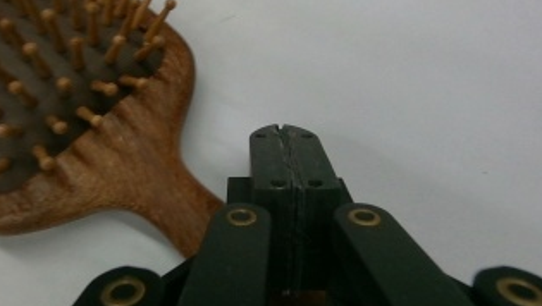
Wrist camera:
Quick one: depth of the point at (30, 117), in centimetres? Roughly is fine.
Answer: Maybe 9 cm.
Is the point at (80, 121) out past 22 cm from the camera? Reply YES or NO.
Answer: NO.
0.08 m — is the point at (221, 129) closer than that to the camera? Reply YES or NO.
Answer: NO.
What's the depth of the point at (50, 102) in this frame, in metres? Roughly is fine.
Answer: It's 0.09 m away.
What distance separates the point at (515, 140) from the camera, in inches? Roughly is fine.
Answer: The camera is 5 in from the point at (515, 140).
